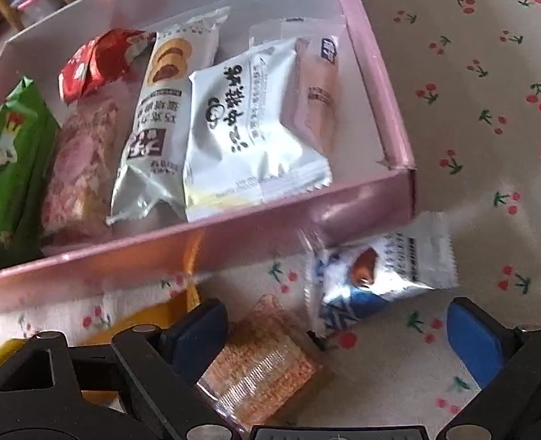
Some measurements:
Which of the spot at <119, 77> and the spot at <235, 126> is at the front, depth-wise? It looks like the spot at <235, 126> is nearer.
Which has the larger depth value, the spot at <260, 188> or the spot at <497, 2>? The spot at <497, 2>, I'd say.
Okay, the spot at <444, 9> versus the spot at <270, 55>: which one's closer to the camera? The spot at <270, 55> is closer to the camera.
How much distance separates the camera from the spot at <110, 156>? Around 0.212 m.
